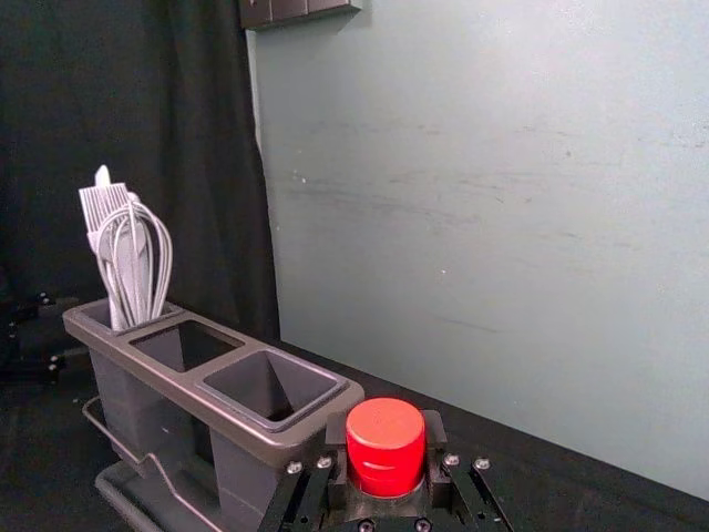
will need to grip the red cap, how wide is it
Reply in plain English.
=> Something like 1.0 in.
Estimate depth: the red cap. Reply in plain English.
=> Looks like 5.4 in.
